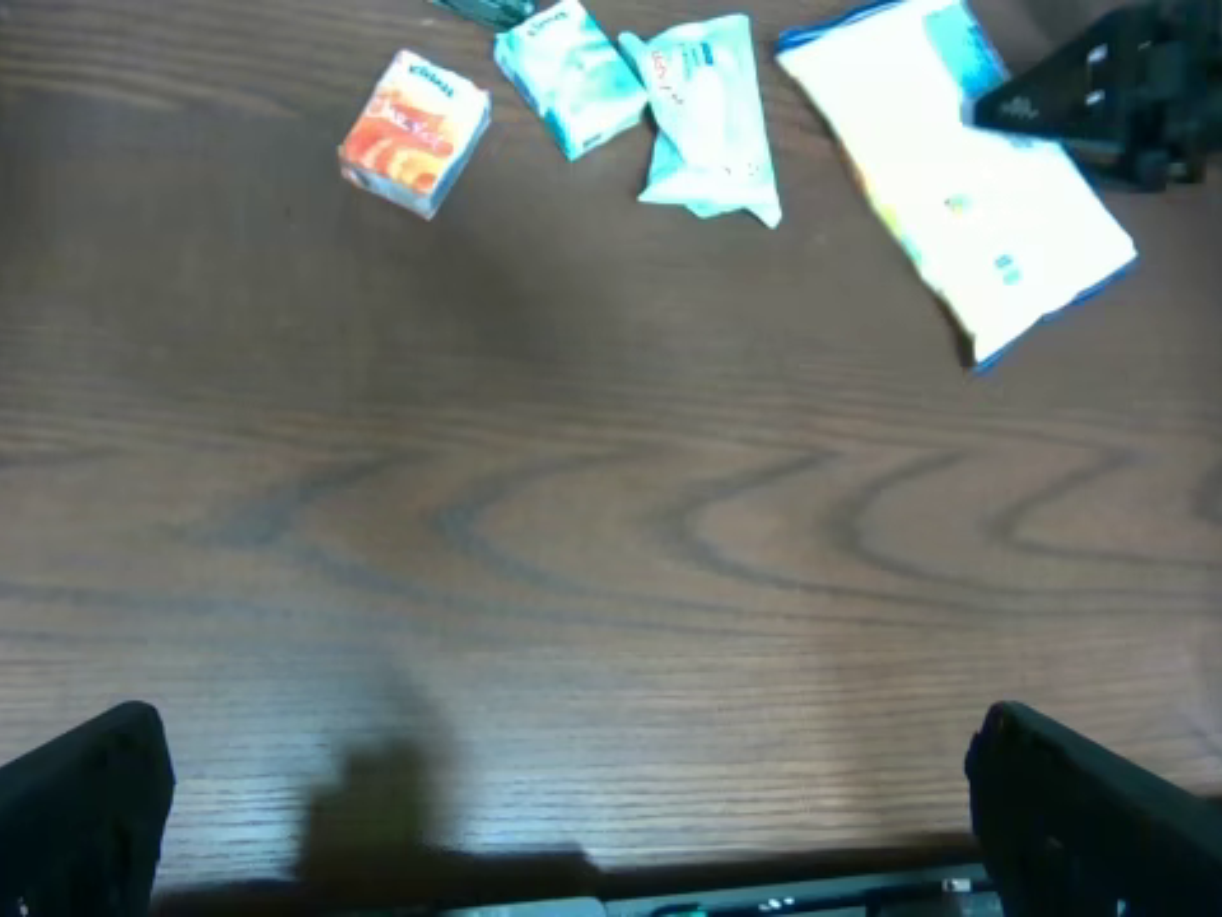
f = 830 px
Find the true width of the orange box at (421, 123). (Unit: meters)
Approx. 0.055 m
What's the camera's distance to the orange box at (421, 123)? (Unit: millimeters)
Approx. 418 mm
